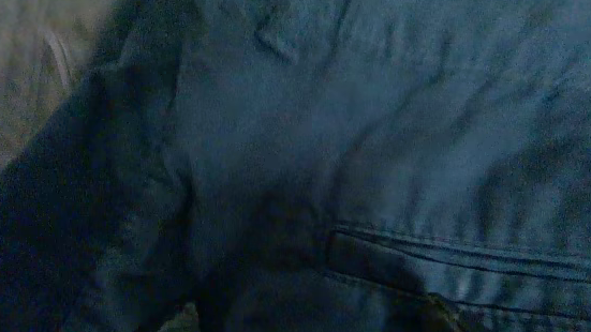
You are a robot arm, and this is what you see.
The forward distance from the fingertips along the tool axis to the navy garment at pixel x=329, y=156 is 4 centimetres.
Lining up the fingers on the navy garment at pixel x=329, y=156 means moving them 1 centimetre right and 3 centimetres up.
